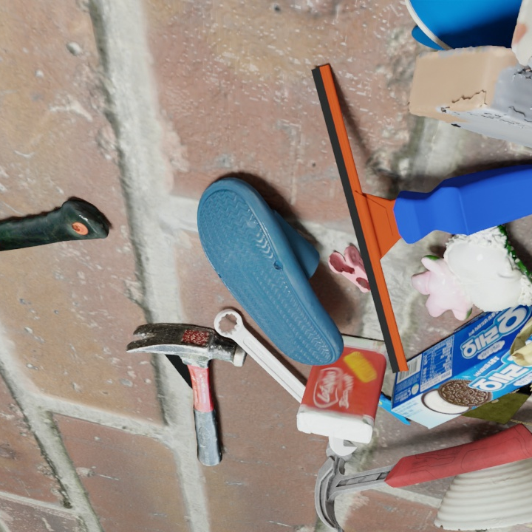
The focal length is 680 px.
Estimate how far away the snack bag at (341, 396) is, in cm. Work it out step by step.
Edge pixels: (352, 336), (331, 439)
True size parallel to the image plane ≈ 10.9 cm
Apparent size = √((352 − 331)² + (439 − 336)²) = 105 px
Distance from the camera = focal length × true size ÷ apparent size = 680 × 10.9 ÷ 105 = 70.6 cm
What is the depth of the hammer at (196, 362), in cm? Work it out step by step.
Edge pixels: (134, 330), (220, 461)
True size parallel to the image plane ≈ 20.6 cm
Apparent size = √((220 − 134)² + (461 − 330)²) = 157 px
Distance from the camera = focal length × true size ÷ apparent size = 680 × 20.6 ÷ 157 = 89.2 cm
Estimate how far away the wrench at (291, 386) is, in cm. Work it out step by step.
Edge pixels: (219, 312), (352, 454)
True size parallel to the image plane ≈ 23.1 cm
Apparent size = √((352 − 219)² + (454 − 312)²) = 195 px
Distance from the camera = focal length × true size ÷ apparent size = 680 × 23.1 ÷ 195 = 80.6 cm
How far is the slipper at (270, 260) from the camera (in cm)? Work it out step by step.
Edge pixels: (204, 191), (342, 352)
True size parallel to the image plane ≈ 20.0 cm
Apparent size = √((342 − 204)² + (352 − 191)²) = 212 px
Distance from the camera = focal length × true size ÷ apparent size = 680 × 20.0 ÷ 212 = 64.2 cm
